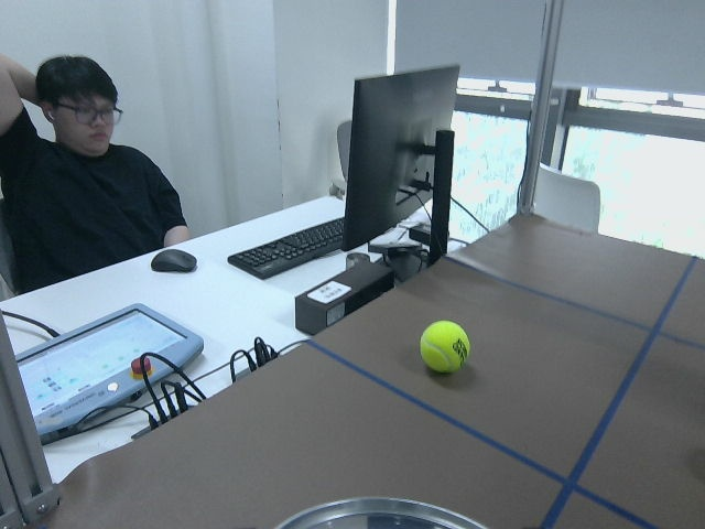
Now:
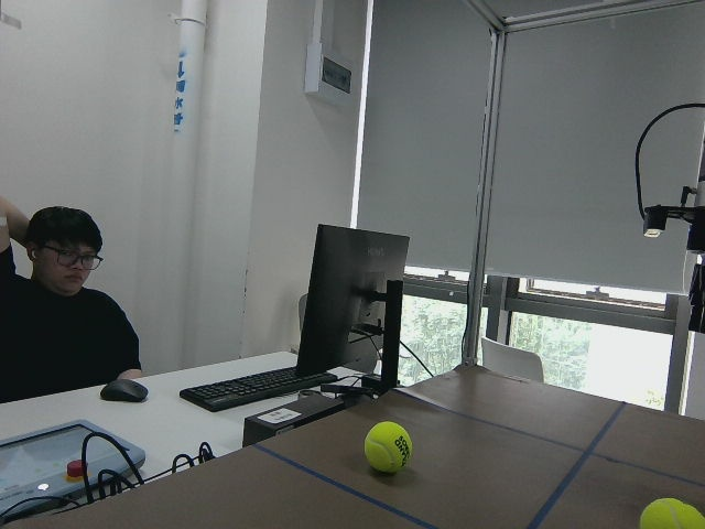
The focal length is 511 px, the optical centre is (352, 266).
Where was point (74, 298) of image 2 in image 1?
[104, 158]
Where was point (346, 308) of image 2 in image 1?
[392, 167]
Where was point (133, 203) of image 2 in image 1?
[146, 29]
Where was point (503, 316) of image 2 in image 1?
[560, 133]
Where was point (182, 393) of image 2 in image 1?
[230, 260]
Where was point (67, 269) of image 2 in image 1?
[89, 127]
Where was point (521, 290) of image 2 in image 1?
[581, 102]
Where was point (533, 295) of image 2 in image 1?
[595, 109]
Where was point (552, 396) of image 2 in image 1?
[616, 253]
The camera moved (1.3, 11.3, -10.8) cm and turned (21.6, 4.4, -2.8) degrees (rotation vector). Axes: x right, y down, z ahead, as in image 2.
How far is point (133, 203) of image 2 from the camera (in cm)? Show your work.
Same point in image 1: (146, 29)
Lens distortion: small
With the camera's turn undone = (146, 29) rotated by (-21.6, -4.4, 2.8) degrees = (128, 223)
Parallax in y = 223 - 203 = 20 px
Pixels from centre = 223 - 266 = -43 px
Depth = (focal length * move down - pixels from centre * move ahead) / parallax = (511 * 11.3 - (-43) * (-10.8)) / 20 = (5774.3 - 464.4) / 20 = 5309.9 / 20 = 265.5 cm
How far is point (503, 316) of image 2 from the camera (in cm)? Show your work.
Same point in image 1: (560, 133)
Lens distortion: small
With the camera's turn undone = (560, 133) rotated by (-21.6, -4.4, 2.8) degrees = (513, 339)
Parallax in y = 339 - 316 = 23 px
Pixels from centre = 339 - 266 = 73 px
Depth = (focal length * move down - pixels from centre * move ahead) / parallax = (511 * 11.3 - 73 * (-10.8)) / 23 = (5774.3 - (-788.4)) / 23 = 6562.7 / 23 = 285.3 cm
